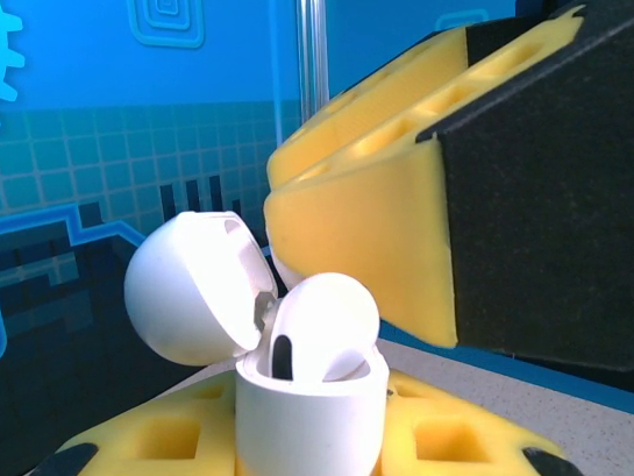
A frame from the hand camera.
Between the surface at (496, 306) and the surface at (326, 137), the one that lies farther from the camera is the surface at (326, 137).
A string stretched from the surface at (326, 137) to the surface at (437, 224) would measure 0.057 m.
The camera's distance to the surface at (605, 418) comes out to 0.569 m.
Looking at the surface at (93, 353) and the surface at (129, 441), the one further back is the surface at (93, 353).
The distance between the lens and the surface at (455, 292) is 0.071 m.
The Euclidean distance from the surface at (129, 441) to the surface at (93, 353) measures 0.576 m.
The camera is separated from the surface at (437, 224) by 0.067 m.
